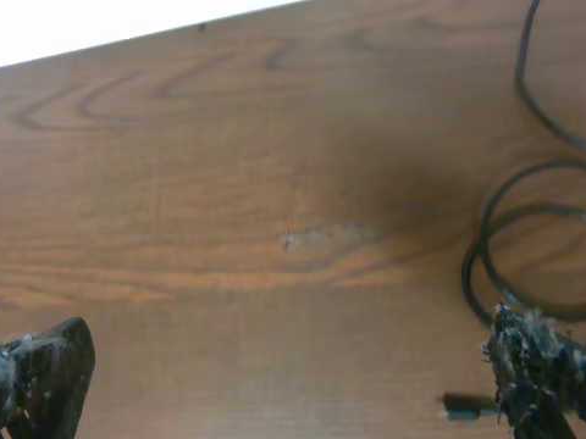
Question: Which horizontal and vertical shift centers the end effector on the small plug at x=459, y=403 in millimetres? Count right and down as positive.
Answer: (124, 163)

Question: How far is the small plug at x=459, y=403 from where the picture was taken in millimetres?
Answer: 277

